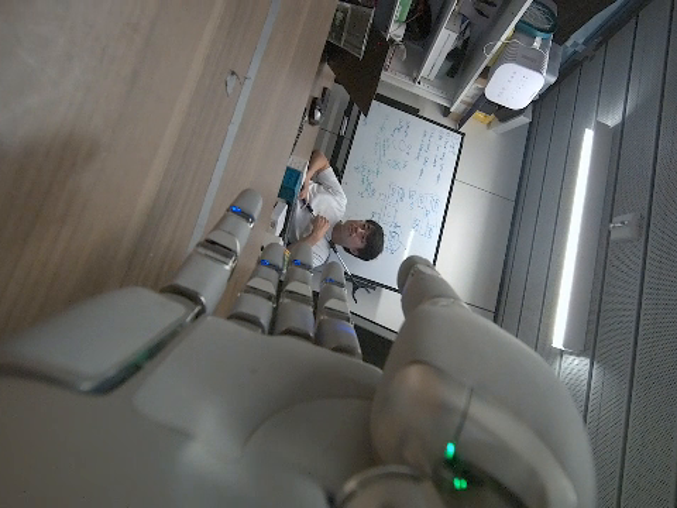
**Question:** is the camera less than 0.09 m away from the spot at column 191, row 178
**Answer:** no

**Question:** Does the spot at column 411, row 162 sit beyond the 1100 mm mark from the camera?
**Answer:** yes

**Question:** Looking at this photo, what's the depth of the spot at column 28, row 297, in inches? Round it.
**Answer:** The depth is 5 in.

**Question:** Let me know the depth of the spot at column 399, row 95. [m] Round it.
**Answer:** It's roughly 2.55 m from the lens.

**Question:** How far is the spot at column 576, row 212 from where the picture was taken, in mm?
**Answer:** That's 1693 mm.

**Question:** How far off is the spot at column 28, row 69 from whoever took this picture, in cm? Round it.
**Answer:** Approximately 10 cm.

